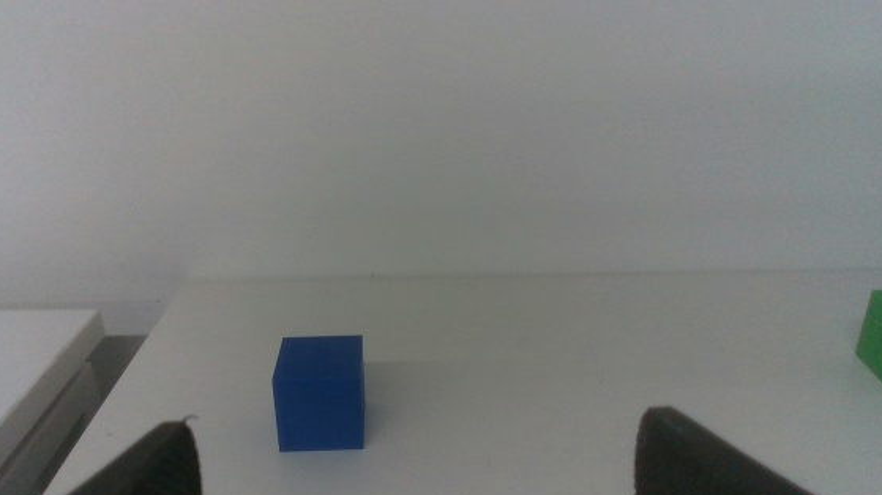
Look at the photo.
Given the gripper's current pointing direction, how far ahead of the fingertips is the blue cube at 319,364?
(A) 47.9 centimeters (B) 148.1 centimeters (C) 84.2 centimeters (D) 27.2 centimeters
D
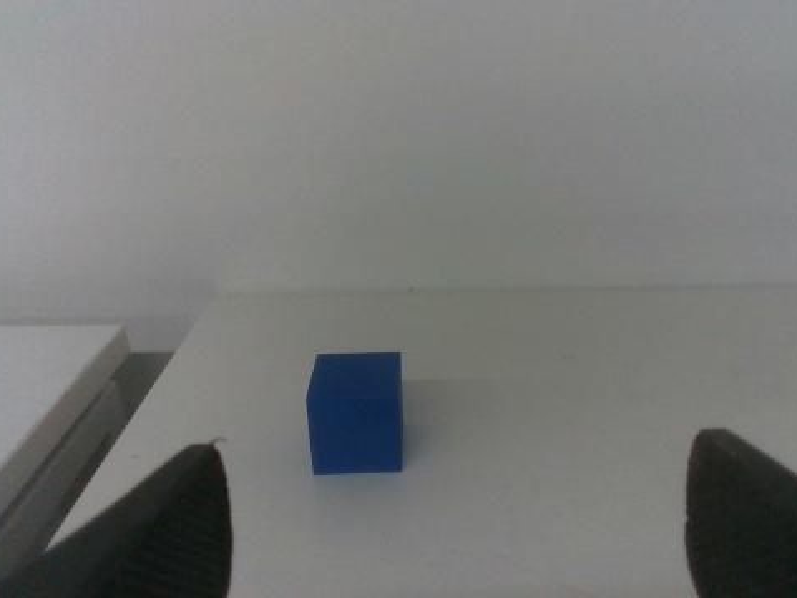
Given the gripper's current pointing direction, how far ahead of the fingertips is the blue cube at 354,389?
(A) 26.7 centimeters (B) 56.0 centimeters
A
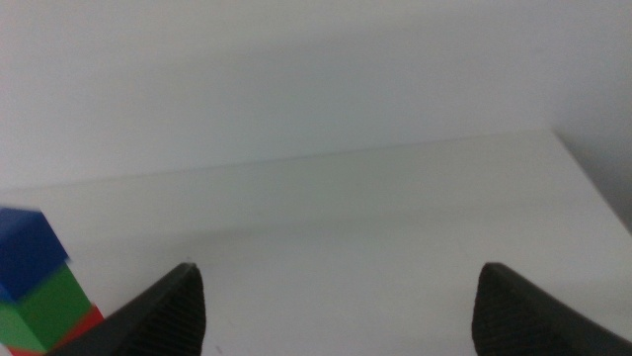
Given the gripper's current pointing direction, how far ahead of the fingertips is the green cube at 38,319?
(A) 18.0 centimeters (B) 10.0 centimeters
A
